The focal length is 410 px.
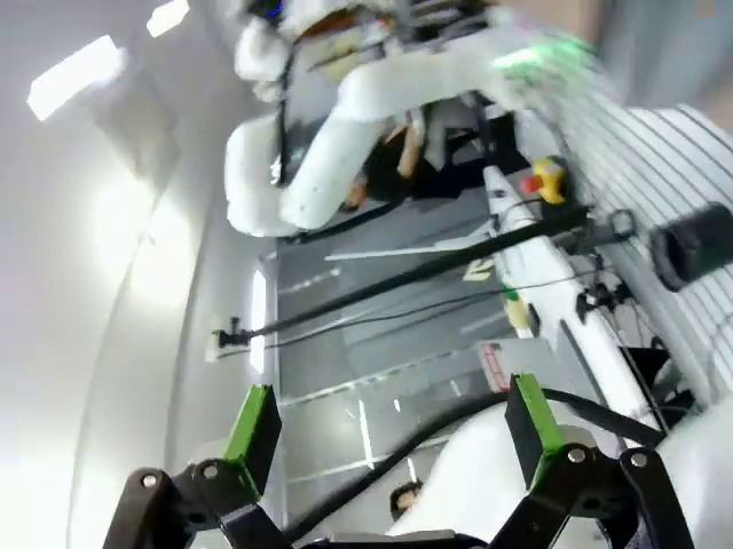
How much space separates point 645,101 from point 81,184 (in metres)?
2.560

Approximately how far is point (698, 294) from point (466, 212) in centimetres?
362.6

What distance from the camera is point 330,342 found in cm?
384.0

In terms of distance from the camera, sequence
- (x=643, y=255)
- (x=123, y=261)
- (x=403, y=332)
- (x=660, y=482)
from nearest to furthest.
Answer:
(x=660, y=482), (x=643, y=255), (x=123, y=261), (x=403, y=332)

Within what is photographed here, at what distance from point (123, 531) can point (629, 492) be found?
0.403 ft

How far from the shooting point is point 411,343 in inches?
142.16

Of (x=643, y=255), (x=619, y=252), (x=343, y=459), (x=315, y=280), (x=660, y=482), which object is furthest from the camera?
(x=315, y=280)

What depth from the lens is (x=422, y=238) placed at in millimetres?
4004

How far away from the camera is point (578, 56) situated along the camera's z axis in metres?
0.548

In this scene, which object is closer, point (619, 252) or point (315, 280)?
point (619, 252)

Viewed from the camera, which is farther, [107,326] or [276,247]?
[276,247]

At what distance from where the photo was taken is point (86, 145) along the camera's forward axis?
2043 mm

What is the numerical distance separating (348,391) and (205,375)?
1290 mm

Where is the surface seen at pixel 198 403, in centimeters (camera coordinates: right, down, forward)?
(-108.2, 77.1, 248.6)

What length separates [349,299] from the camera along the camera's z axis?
0.585m

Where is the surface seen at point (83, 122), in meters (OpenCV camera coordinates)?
(-1.752, -1.001, 2.026)

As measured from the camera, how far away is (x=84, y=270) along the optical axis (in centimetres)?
186.4

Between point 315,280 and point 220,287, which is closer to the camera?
point 220,287

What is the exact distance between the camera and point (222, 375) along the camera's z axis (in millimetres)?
2856

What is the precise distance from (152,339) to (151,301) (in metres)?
0.246

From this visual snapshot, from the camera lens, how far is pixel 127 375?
6.458 feet

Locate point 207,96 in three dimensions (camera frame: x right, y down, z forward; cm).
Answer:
(-169.4, -201.6, 395.2)

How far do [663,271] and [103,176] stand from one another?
2.718m
